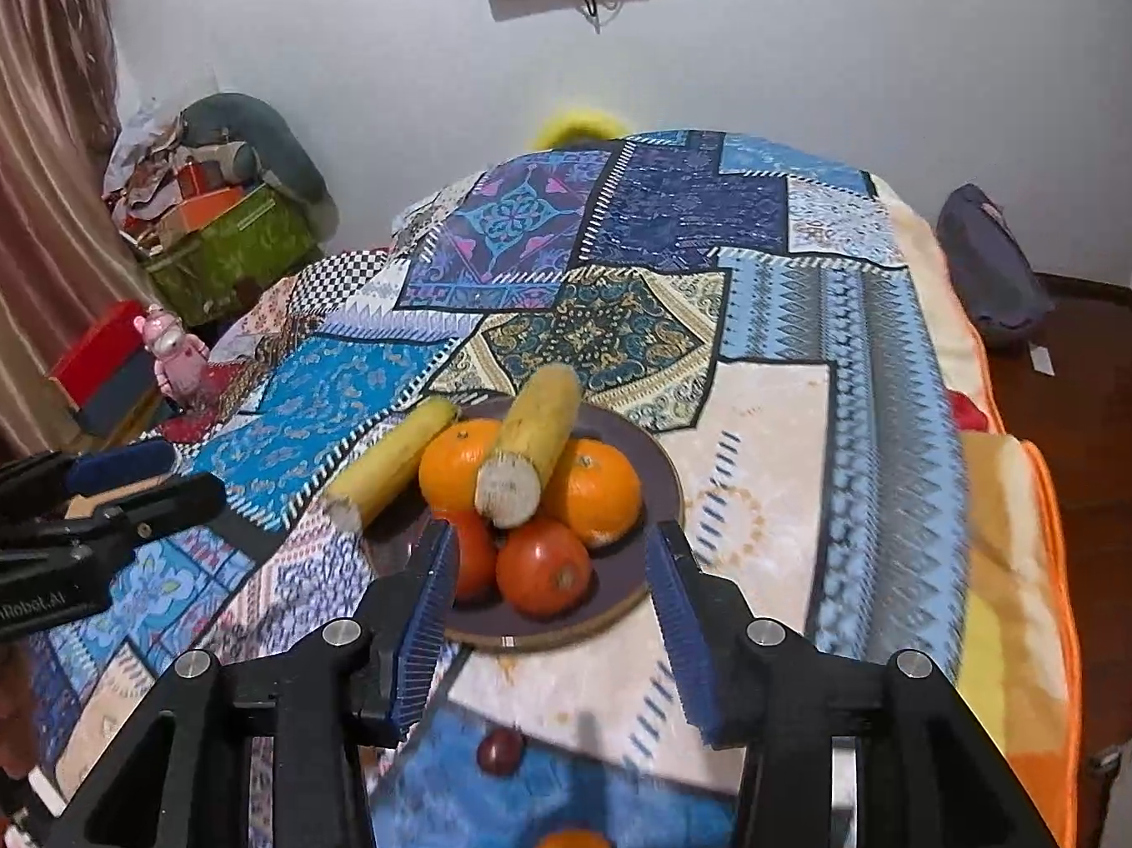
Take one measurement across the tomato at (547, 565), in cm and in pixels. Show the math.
True size ≈ 4.7 cm
Edges: (501, 592), (583, 545)
Size in the image = √((583 - 501)² + (592 - 545)²) = 95 px
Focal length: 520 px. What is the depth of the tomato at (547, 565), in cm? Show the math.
Depth = focal length · true size / size in the image = 520 · 4.7 / 95 = 25.7 cm
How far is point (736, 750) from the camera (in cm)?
18.7
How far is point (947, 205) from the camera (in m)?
1.058
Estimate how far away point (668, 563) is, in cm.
9.9
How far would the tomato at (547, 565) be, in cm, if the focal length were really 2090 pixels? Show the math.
Depth = focal length · true size / size in the image = 2090 · 4.7 / 95 = 103.4 cm
